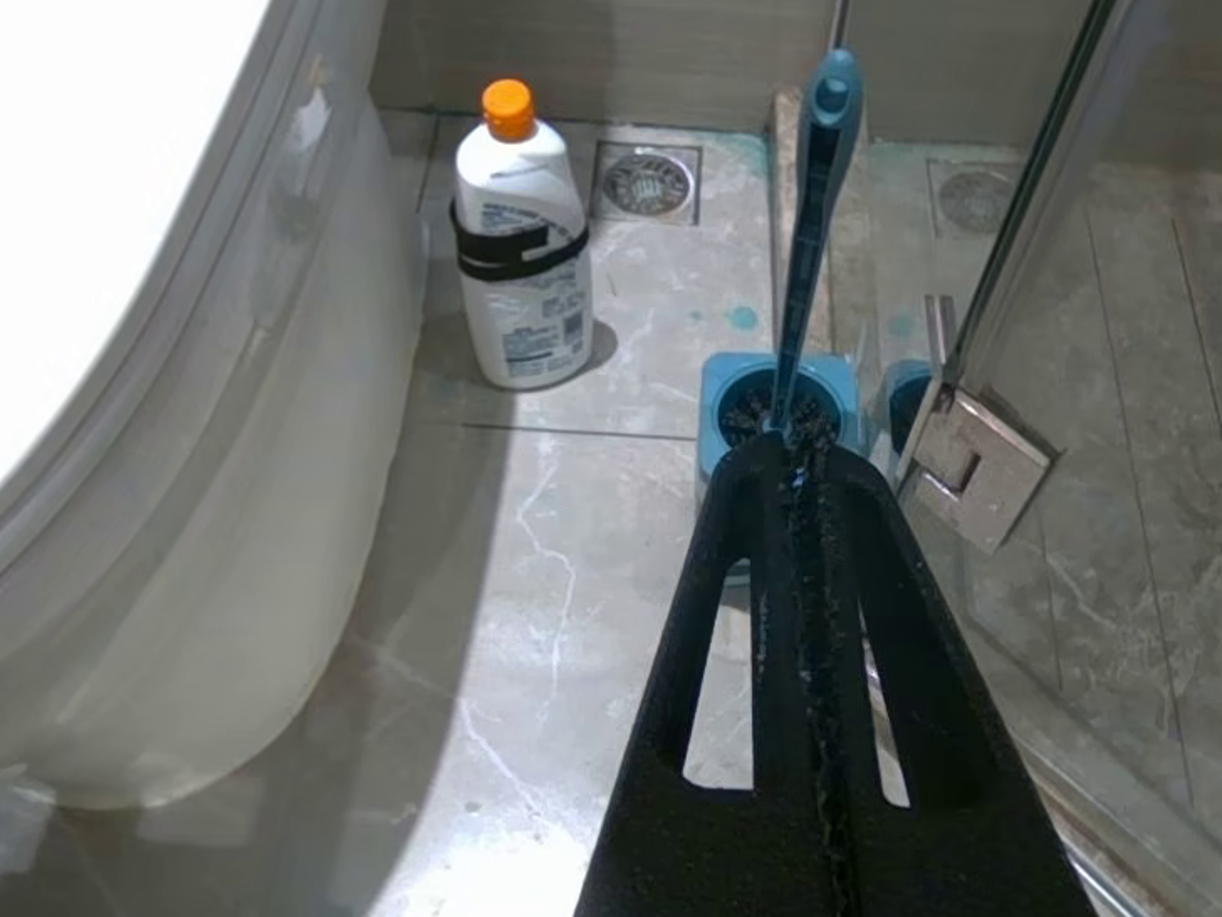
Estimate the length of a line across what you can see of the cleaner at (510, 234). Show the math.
True size ≈ 8.2 cm
Endpoints: (456, 241), (586, 225)
Size in pixels = √((586 − 456)² + (241 − 225)²) = 131 px
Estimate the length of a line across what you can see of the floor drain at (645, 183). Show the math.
True size ≈ 7.7 cm
Endpoints: (598, 180), (693, 186)
Size in pixels = √((693 − 598)² + (186 − 180)²) = 95 px
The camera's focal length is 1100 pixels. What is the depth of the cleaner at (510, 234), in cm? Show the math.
Depth = focal length × true size ÷ size in pixels = 1100 × 8.2 ÷ 131 = 68.9 cm
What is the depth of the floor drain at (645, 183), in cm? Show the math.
Depth = focal length × true size ÷ size in pixels = 1100 × 7.7 ÷ 95 = 89.2 cm
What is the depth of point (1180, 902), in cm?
54.4
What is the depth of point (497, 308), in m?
0.719
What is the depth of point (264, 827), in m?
0.616
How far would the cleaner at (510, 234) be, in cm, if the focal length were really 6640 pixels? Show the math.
Depth = focal length × true size ÷ size in pixels = 6640 × 8.2 ÷ 131 = 415.6 cm
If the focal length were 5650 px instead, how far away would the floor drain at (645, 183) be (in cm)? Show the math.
Depth = focal length × true size ÷ size in pixels = 5650 × 7.7 ÷ 95 = 457.9 cm
